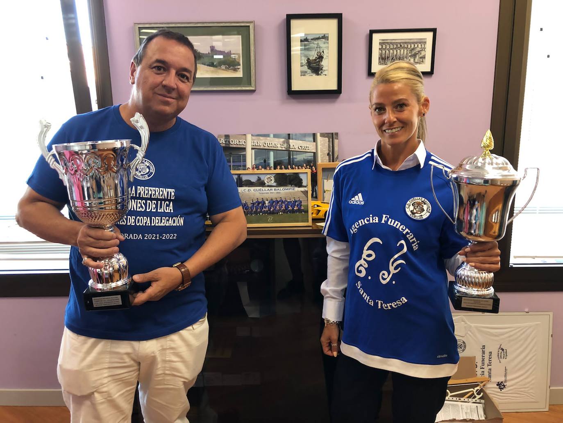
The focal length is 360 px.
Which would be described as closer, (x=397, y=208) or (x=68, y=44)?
(x=397, y=208)

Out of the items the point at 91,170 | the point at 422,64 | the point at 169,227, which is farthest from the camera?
the point at 422,64

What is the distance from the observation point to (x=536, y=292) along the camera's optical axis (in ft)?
6.10

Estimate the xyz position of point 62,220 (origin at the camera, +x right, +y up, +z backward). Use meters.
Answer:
(-0.63, -0.03, -1.02)

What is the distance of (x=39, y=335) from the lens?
6.30 ft

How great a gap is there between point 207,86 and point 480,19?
1.30 meters

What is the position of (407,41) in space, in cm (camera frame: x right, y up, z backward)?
(58, 78, -164)

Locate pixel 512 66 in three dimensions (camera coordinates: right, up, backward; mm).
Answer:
(1076, 675, -1656)

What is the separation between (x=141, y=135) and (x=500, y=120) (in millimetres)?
1623

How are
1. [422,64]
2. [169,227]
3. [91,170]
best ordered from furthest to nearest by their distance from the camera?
[422,64] → [169,227] → [91,170]

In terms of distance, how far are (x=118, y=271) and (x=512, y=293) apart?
189 cm

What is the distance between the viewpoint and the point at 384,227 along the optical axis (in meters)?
0.99

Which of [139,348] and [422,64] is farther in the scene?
[422,64]

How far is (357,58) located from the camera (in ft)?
5.48

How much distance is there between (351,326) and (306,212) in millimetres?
546

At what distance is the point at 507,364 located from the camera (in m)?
1.85

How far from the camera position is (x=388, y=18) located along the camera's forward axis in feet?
5.36

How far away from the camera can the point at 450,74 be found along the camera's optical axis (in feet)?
5.52

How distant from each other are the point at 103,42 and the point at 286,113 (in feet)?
2.98

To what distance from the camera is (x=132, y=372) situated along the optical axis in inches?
44.0

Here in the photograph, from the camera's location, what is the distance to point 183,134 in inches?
44.1

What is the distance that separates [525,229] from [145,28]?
2.14 meters
